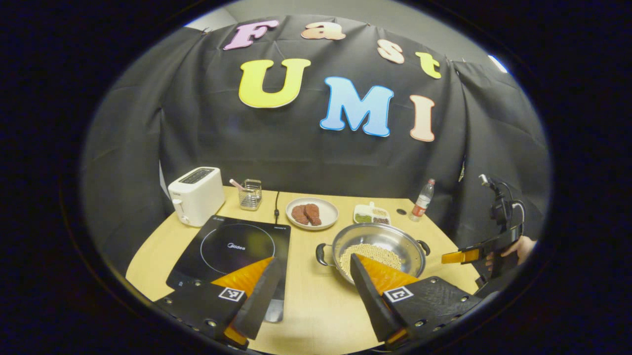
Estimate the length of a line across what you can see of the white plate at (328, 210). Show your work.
Physical size ~ 21.0 cm
Opposite edges: (286, 213), (338, 213)
Size in pixels = 338 - 286 = 52 px
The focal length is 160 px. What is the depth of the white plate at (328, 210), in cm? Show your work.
Depth = focal length * physical size / size in pixels = 160 * 21.0 / 52 = 64.6 cm
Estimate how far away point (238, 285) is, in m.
0.081
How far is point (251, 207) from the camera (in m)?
0.587
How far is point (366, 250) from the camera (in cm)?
43.3
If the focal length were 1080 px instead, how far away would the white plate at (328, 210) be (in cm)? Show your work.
Depth = focal length * physical size / size in pixels = 1080 * 21.0 / 52 = 436.2 cm
